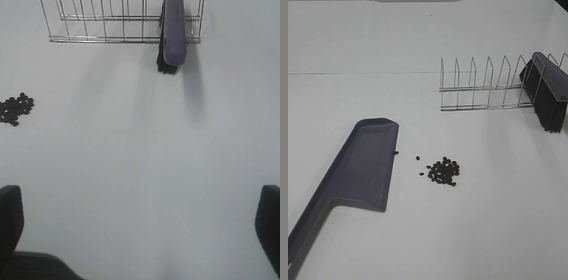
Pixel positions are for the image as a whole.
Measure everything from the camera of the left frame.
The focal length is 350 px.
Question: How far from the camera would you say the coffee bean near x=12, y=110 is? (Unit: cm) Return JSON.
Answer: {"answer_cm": 44.0}

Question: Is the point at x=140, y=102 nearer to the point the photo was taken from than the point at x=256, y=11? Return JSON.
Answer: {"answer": true}

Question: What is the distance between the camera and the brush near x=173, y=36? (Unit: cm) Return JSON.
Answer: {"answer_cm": 33.9}

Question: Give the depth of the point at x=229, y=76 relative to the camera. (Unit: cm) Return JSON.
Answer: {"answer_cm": 46.8}

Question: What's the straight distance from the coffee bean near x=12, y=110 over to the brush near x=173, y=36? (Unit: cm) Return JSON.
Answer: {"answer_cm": 22.5}

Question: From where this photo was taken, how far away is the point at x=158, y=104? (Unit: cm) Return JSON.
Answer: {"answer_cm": 44.2}

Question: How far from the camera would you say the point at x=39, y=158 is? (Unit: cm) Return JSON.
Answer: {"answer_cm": 39.1}

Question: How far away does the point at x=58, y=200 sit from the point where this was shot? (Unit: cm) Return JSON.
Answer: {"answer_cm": 35.3}

